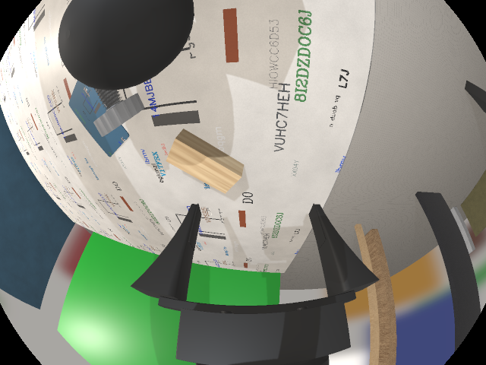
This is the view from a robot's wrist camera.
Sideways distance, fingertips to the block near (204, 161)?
About 3.8 cm left.
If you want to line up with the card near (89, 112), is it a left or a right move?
I'd say left.
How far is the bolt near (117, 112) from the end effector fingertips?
Around 11.8 cm to the bolt near (117, 112).
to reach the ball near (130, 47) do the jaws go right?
no
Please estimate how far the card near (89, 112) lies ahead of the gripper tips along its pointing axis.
The card near (89, 112) is 4.3 cm ahead.
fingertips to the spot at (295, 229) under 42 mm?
no
